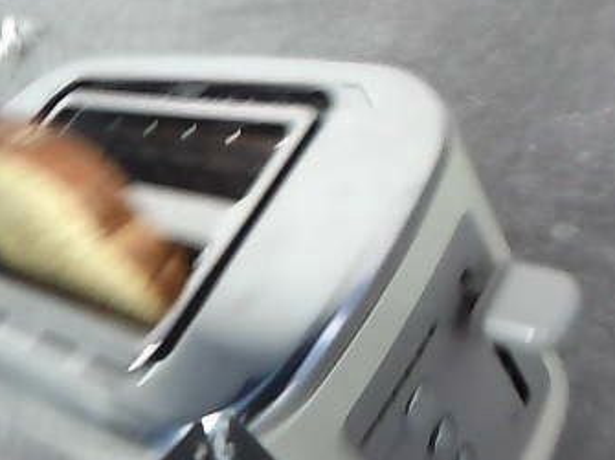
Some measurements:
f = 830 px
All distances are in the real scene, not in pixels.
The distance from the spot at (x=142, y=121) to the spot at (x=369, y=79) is 98 millimeters.
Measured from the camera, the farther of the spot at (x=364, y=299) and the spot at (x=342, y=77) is the spot at (x=342, y=77).
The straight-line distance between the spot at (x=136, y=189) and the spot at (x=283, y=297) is 92 millimeters.
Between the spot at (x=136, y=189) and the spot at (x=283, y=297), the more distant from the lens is the spot at (x=136, y=189).
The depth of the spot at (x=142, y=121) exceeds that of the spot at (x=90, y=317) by 65 millimeters.
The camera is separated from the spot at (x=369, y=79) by 278 millimeters.
